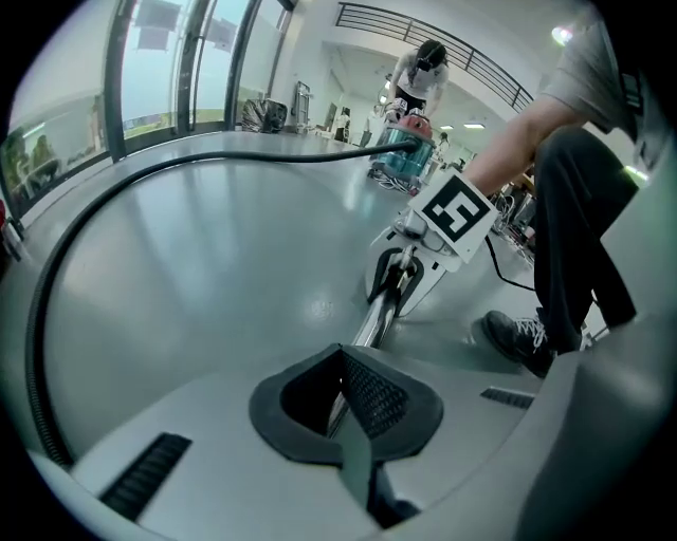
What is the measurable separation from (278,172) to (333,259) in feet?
1.64

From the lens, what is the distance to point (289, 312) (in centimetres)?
20.1

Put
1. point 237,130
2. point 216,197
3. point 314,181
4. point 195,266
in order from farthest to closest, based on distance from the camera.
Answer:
point 237,130
point 314,181
point 216,197
point 195,266

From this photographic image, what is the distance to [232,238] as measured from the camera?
0.852ft

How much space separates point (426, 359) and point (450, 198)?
22.1 cm

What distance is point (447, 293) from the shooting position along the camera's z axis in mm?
316

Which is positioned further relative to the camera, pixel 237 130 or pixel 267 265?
pixel 237 130

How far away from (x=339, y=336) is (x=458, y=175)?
0.24 metres

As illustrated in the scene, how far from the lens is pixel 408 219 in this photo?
0.17 meters

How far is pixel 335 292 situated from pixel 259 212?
0.26 m

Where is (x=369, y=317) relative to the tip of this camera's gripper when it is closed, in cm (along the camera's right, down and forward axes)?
(3.3, 1.7, 9.9)

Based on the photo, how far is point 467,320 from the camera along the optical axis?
0.897ft

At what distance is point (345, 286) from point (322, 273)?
0.04m

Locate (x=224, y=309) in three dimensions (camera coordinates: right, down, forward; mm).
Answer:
(-147, 56, 177)

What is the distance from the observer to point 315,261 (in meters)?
0.27

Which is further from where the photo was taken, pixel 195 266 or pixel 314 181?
pixel 314 181

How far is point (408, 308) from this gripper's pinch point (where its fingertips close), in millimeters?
138

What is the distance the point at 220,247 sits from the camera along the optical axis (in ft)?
0.78

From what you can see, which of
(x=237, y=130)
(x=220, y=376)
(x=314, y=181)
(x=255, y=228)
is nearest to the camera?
(x=220, y=376)

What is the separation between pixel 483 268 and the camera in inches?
18.39

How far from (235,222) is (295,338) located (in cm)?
26.6

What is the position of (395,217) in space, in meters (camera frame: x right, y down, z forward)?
(0.191, -0.167, 0.517)

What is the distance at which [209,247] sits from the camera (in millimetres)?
232

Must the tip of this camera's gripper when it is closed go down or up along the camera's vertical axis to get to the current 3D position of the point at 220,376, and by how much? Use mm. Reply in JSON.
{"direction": "down", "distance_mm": 64}

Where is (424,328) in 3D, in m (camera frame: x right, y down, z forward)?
(0.142, 0.104, 0.238)

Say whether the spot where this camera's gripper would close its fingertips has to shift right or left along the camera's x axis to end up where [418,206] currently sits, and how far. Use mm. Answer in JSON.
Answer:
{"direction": "right", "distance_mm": 82}
